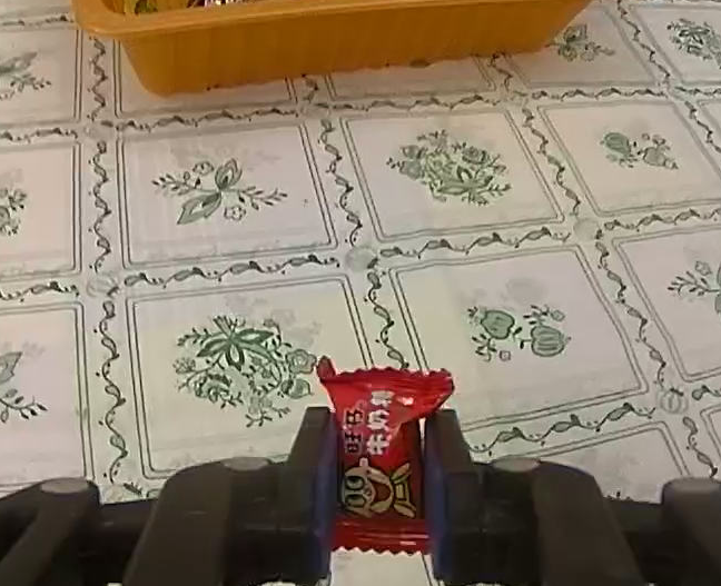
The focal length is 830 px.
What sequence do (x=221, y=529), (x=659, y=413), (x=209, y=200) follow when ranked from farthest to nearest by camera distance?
(x=209, y=200) → (x=659, y=413) → (x=221, y=529)

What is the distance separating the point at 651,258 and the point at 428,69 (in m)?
0.147

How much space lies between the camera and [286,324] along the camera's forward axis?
304mm

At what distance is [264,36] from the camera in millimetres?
344

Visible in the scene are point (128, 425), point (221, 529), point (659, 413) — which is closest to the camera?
point (221, 529)

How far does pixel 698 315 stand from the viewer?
32.7 cm

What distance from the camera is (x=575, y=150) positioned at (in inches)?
14.95

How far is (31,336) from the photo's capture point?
28.5 cm

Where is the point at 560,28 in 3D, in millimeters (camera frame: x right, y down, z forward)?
(104, -137, 409)

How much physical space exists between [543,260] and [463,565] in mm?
251

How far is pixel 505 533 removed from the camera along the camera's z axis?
97 mm

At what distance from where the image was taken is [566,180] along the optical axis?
1.206ft

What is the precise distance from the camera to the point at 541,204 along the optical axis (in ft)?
1.169

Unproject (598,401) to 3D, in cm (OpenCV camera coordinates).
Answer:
(8.7, 4.1, 29.7)

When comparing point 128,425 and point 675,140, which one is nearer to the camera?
point 128,425

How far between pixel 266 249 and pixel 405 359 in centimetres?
7.1

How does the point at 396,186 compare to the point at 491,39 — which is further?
the point at 491,39

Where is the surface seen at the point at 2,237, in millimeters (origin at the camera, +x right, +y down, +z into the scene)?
(-143, -20, 310)

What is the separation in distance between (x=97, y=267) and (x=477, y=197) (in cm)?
16.2

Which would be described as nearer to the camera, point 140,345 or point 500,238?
point 140,345

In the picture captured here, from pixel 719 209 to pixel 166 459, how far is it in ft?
0.897

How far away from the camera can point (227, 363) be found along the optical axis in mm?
291

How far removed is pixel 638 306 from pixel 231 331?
162 millimetres
